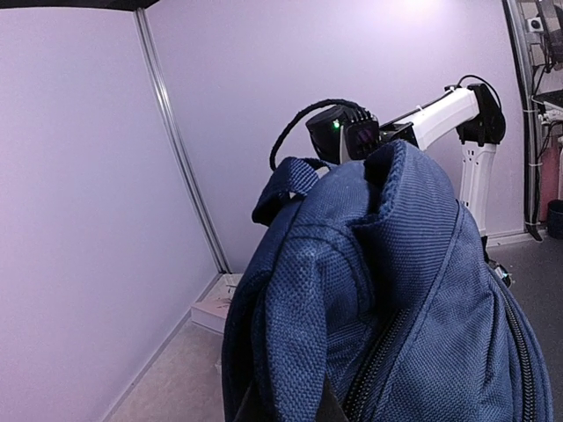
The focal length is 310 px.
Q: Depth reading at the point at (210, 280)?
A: 1.036 meters
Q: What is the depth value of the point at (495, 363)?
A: 0.096 meters
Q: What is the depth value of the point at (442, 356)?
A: 0.098 meters
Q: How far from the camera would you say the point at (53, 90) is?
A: 0.537 meters
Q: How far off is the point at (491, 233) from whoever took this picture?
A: 0.761 meters
